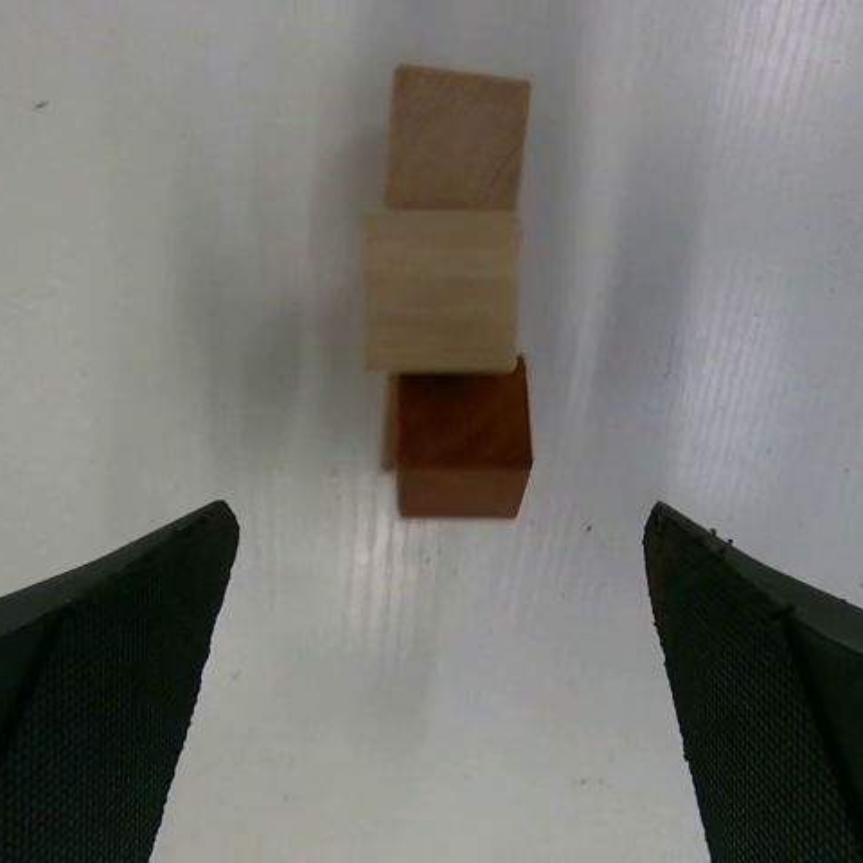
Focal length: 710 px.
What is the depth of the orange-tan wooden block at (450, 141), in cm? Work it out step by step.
Physical size ≈ 2.9 cm
Opposite edges: (389, 136), (524, 148)
Size in the image = √((524 − 389)² + (148 − 136)²) = 136 px
Distance from the camera = focal length × physical size ÷ size in the image = 710 × 2.9 ÷ 136 = 15.1 cm
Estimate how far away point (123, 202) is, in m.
0.193
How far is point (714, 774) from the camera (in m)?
0.110
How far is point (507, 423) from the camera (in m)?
0.156
